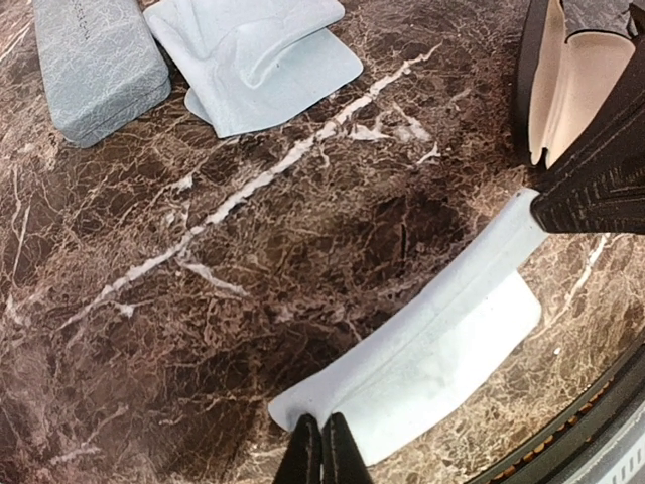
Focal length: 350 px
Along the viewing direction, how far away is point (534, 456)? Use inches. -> Somewhere near 6.2 inches.
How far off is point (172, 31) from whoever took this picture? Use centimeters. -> 15.5 centimeters.
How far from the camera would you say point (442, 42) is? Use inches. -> It's 7.3 inches away.
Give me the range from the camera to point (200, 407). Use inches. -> Approximately 6.0 inches.
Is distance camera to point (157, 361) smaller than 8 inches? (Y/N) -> Y
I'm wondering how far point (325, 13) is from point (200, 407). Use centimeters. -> Estimated: 22.4 centimeters.
